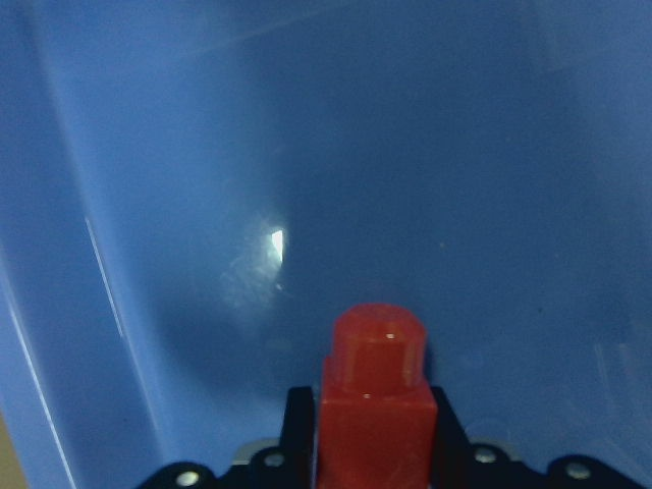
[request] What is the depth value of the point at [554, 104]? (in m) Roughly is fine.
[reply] 0.14 m
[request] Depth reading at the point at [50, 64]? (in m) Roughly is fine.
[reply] 0.14 m
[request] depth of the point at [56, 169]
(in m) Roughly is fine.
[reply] 0.14 m
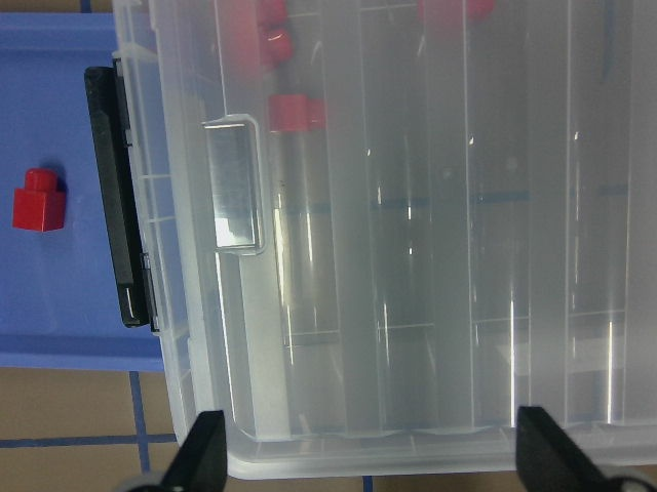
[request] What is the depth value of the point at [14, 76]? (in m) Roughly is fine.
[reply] 0.45 m
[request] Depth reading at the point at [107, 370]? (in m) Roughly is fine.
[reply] 0.47 m
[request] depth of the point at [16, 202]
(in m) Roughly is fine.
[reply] 0.44 m
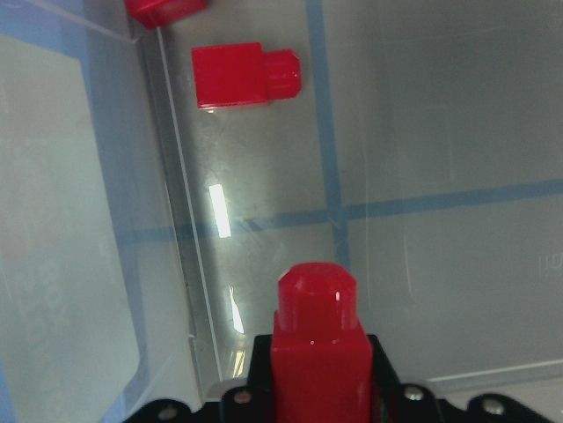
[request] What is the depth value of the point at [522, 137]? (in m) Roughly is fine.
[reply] 0.26 m
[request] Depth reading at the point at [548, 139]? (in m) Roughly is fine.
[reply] 0.26 m
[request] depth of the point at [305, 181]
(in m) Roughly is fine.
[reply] 0.26 m
